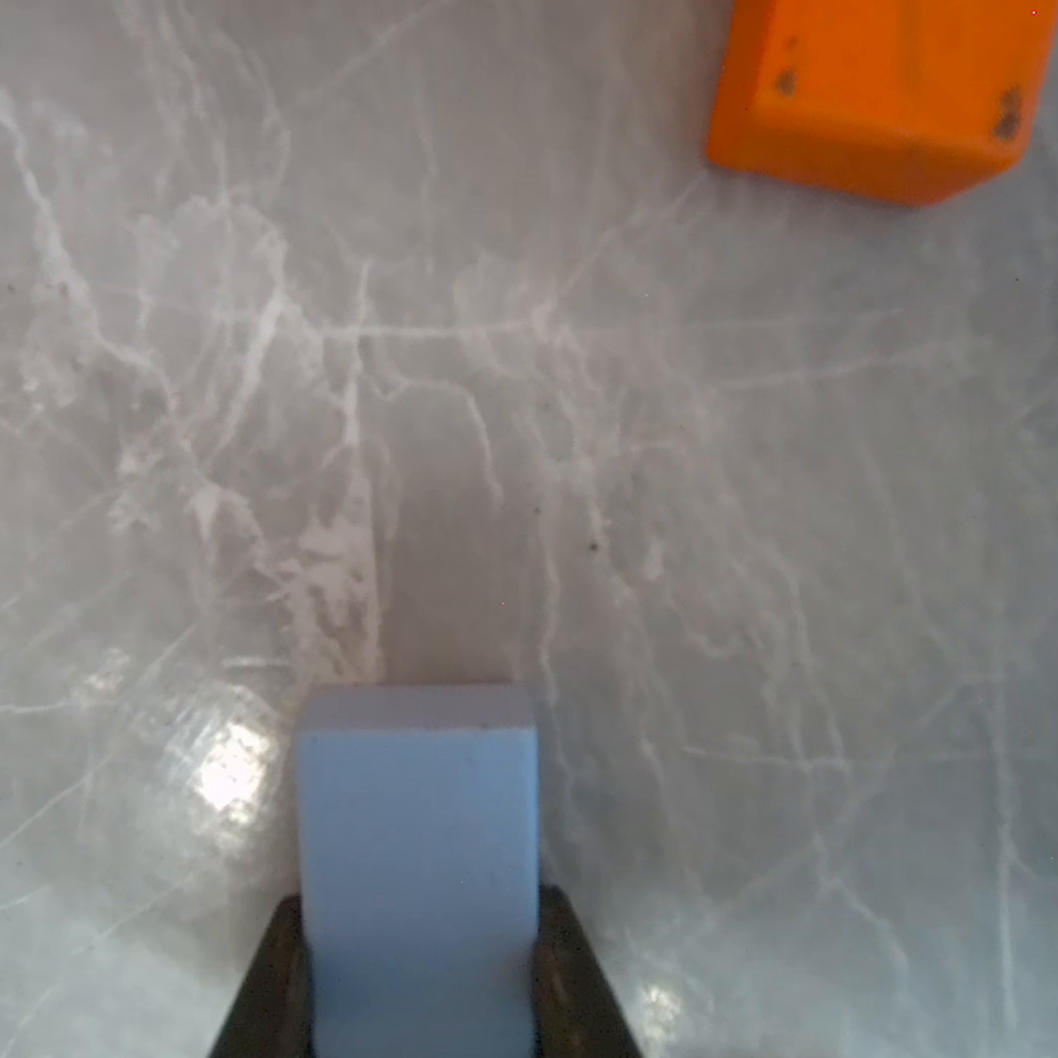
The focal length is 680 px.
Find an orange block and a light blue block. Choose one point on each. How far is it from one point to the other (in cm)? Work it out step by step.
Orange block: at (889, 50), depth ≈ 6.8 cm
Light blue block: at (416, 759), depth ≈ 8.0 cm
Difference in the image plane ≈ 8.4 cm
Depth difference = 8.0 - 6.8 = 1.2 cm
Distance = √(difference in the image plane² + depth difference²) = √(8.4² + 1.2²) = 8.5 cm
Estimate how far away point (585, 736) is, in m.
0.093
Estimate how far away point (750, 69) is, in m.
0.071
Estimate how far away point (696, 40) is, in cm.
8.1
